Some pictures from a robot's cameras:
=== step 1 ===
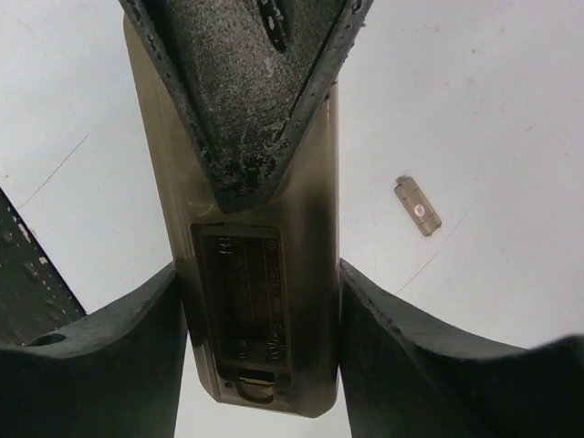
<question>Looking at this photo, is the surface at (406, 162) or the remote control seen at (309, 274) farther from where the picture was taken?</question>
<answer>The surface at (406, 162).</answer>
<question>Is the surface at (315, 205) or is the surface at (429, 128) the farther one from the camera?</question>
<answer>The surface at (429, 128).</answer>
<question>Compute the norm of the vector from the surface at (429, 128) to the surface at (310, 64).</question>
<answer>14.3in.</answer>
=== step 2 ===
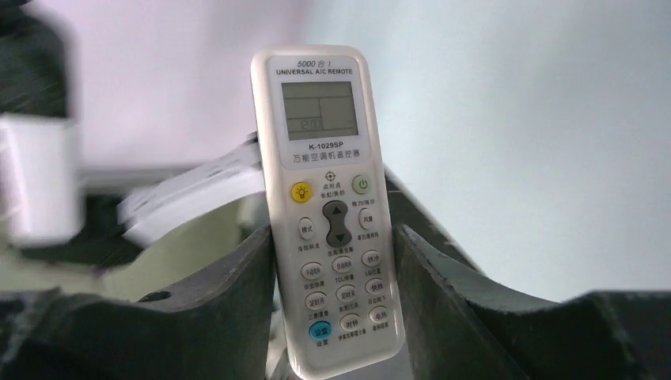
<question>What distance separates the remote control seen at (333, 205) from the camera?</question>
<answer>5.2in.</answer>
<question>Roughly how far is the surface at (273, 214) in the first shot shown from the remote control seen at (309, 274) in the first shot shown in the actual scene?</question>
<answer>0.8in.</answer>
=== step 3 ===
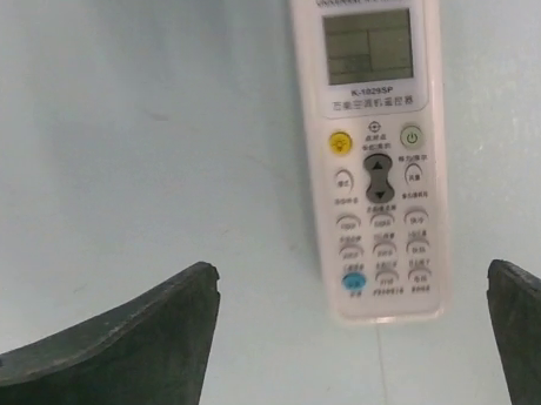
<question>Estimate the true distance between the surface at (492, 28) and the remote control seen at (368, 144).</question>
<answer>2.5in.</answer>
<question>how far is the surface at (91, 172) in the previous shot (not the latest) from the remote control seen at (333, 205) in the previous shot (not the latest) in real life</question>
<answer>29.9in.</answer>
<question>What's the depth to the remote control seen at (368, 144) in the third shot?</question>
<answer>6.9in.</answer>
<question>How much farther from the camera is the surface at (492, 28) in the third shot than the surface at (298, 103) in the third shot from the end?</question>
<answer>4.0in.</answer>
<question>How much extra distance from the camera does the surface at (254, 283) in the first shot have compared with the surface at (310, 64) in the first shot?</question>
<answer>1.5in.</answer>
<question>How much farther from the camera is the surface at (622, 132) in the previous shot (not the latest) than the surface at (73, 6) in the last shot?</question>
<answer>2.8in.</answer>
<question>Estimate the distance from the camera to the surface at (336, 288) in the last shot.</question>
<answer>7.6in.</answer>
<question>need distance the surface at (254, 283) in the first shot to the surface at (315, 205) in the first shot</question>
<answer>1.2in.</answer>
